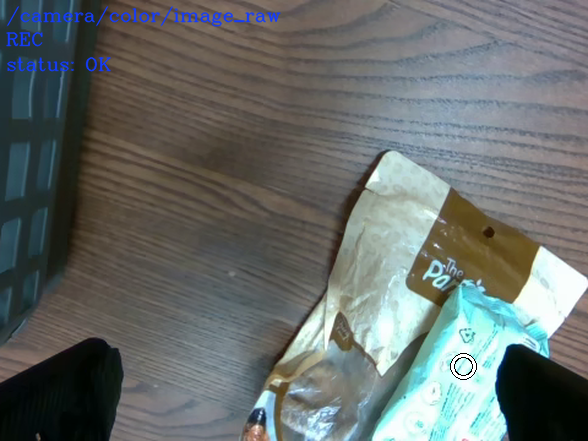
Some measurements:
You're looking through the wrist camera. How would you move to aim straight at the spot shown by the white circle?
Correction is 0.087m to the right and 0.092m down.
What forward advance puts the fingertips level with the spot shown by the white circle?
Roughly 0.086m.
